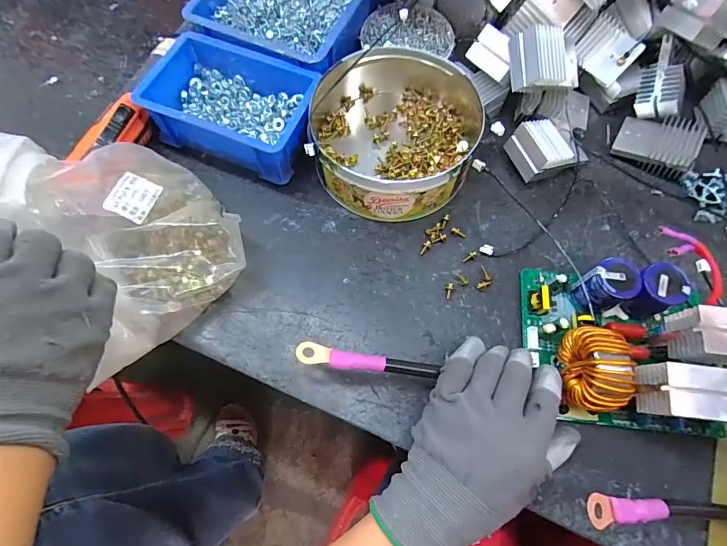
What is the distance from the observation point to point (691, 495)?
29.8 centimetres

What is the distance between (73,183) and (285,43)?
9.37 inches

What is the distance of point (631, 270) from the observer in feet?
1.01

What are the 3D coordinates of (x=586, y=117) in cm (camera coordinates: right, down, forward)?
(22.2, -15.5, 40.8)

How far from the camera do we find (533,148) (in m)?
0.37

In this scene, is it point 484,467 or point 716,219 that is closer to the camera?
point 484,467

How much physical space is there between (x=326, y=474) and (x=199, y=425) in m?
0.34

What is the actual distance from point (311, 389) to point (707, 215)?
15.27 inches

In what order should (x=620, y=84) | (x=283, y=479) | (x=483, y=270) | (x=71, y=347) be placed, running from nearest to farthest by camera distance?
(x=71, y=347) → (x=483, y=270) → (x=620, y=84) → (x=283, y=479)

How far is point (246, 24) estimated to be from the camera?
0.42 metres

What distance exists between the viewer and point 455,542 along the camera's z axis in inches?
10.30

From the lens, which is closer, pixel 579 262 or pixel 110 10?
pixel 579 262

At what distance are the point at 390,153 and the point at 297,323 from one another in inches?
7.22

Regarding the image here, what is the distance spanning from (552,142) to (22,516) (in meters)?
0.44

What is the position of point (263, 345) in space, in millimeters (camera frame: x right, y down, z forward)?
(-82, 59, 336)

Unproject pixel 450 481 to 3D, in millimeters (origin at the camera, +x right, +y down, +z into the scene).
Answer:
(56, 134, 264)

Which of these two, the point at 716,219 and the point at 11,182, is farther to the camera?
the point at 716,219

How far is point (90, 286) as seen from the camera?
0.26 meters

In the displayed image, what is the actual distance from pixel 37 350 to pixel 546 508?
34.5 cm

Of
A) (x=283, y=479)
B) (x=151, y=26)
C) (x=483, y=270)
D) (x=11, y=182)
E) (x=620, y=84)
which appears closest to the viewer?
(x=11, y=182)

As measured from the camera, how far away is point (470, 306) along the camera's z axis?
34.9 centimetres

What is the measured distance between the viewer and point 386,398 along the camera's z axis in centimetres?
32.0

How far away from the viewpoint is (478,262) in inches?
14.26
